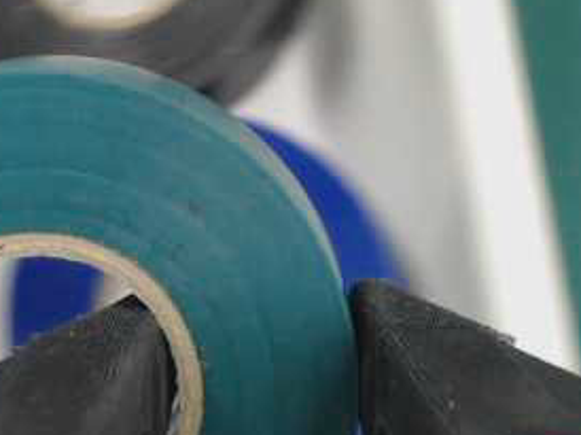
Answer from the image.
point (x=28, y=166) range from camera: 12.0 centimeters
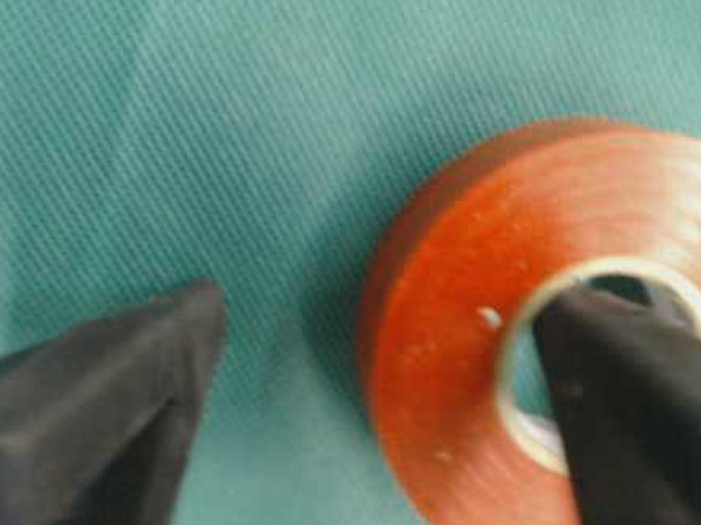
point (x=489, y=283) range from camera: 14.1 centimeters
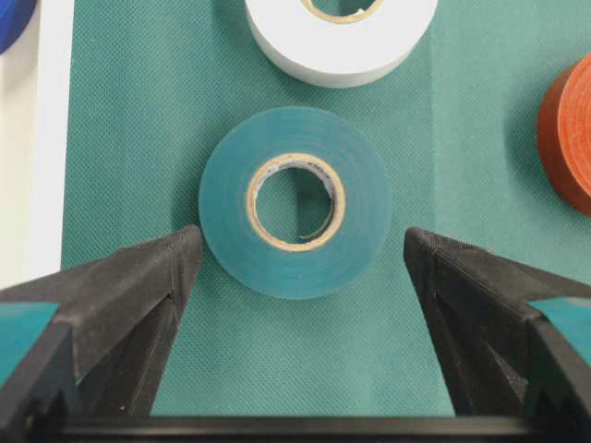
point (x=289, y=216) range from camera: 23.4 centimeters
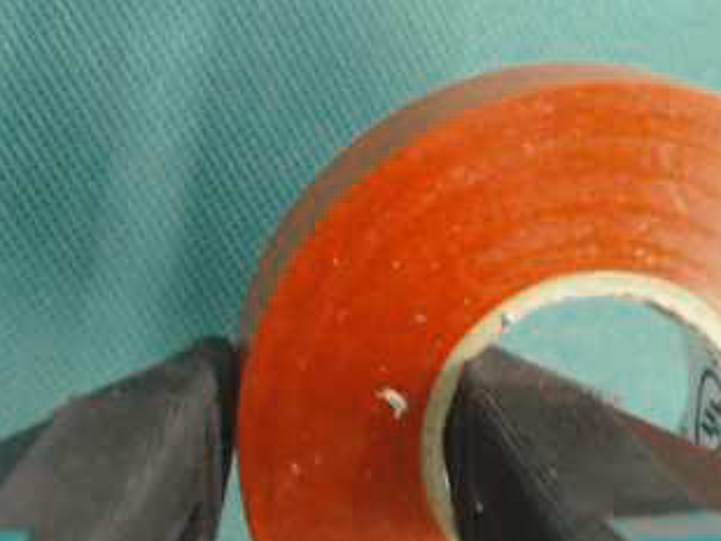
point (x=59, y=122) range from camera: 20.0 centimeters
